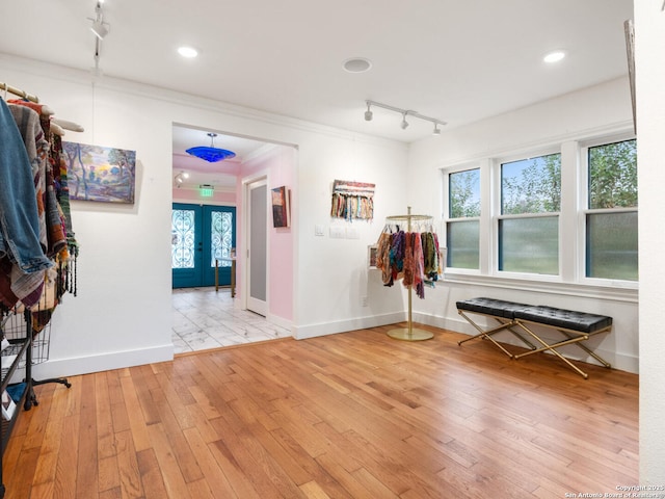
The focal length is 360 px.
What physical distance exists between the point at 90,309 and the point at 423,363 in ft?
9.78

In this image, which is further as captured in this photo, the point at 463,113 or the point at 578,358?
the point at 463,113

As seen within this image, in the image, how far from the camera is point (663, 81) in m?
0.89

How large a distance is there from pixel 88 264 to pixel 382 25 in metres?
2.99

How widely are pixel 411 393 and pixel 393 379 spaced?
287 millimetres

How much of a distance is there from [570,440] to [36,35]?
14.2 ft

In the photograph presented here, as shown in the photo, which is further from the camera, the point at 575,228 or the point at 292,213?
the point at 292,213

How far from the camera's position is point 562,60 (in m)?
2.90

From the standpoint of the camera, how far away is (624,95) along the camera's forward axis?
10.3 ft

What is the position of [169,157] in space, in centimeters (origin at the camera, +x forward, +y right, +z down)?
(344, -155, -88)

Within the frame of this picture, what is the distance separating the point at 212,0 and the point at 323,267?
2.93 metres

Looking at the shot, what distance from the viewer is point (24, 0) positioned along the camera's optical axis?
2170 millimetres

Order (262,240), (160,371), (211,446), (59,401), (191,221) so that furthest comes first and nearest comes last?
(191,221)
(262,240)
(160,371)
(59,401)
(211,446)

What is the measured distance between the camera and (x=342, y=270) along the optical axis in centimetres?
462

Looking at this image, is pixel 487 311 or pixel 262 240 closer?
pixel 487 311

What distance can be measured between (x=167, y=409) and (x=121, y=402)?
37cm

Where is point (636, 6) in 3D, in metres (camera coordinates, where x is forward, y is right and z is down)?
(0.95, 0.80, -0.64)

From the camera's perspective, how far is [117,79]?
10.4ft

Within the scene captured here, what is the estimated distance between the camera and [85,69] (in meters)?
3.05

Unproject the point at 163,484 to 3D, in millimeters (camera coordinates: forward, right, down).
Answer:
(1662, -778, 1084)

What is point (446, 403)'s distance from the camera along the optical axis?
2.52 m

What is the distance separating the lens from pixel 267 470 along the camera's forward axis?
5.84 feet

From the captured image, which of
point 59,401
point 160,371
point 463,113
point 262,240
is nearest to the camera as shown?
point 59,401
